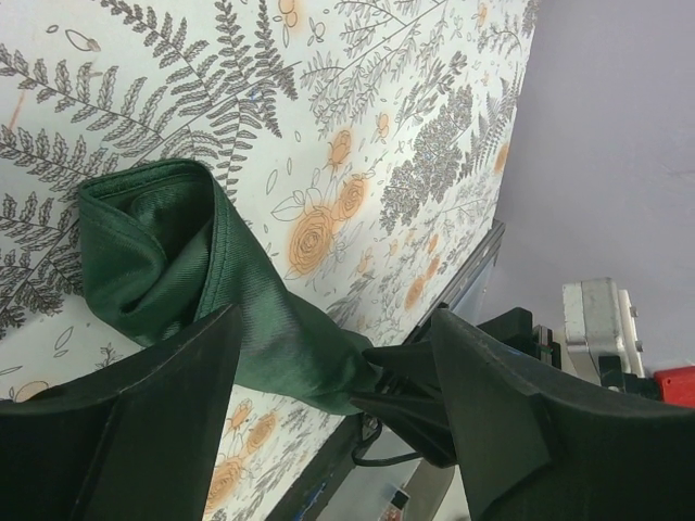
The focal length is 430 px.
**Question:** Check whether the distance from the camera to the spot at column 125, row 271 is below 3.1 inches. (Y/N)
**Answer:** N

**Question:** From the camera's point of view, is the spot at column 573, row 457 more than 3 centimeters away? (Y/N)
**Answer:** Y

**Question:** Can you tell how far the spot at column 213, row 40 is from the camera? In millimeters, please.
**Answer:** 154 millimeters

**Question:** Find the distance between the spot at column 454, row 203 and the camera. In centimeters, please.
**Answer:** 44.3 centimeters

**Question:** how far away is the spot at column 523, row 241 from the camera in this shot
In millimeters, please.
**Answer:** 661 millimeters

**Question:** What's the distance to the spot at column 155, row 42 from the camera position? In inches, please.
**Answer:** 5.4 inches

